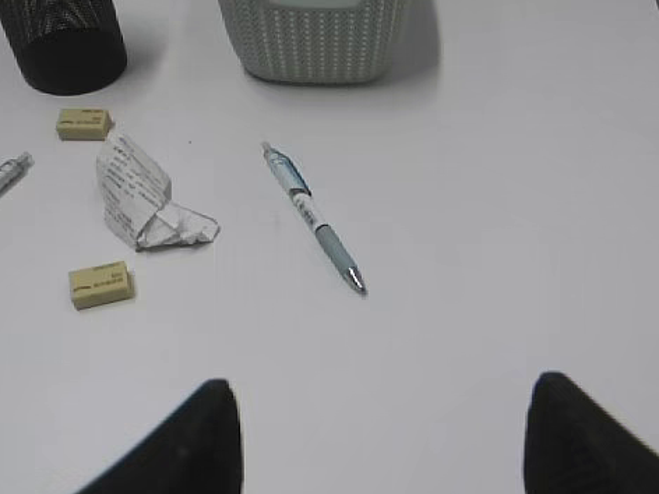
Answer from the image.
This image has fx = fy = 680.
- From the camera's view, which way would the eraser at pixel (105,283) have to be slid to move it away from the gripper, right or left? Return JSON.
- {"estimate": "left"}
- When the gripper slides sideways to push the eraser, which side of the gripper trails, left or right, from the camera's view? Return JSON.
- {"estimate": "right"}
